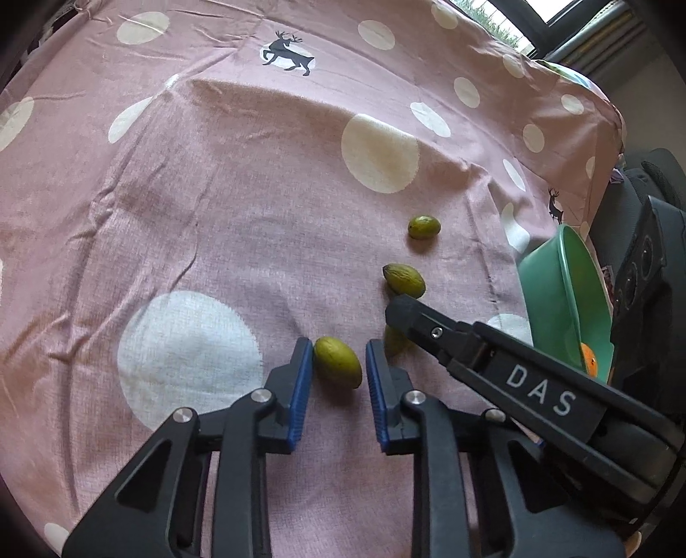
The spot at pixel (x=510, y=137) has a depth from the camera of 40.0cm.
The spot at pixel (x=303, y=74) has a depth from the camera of 20.7cm.
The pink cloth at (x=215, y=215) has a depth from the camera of 12.6cm.
